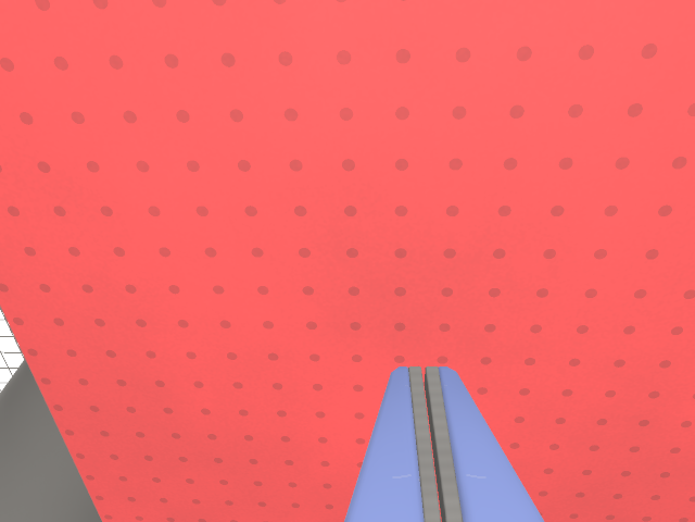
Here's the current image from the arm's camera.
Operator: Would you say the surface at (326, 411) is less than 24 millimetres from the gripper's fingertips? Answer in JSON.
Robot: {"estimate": false}
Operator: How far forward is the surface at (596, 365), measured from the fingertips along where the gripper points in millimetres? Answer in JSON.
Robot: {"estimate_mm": 22}
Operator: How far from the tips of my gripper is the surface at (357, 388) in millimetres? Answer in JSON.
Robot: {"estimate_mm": 39}
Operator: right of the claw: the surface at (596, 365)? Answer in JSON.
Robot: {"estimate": true}
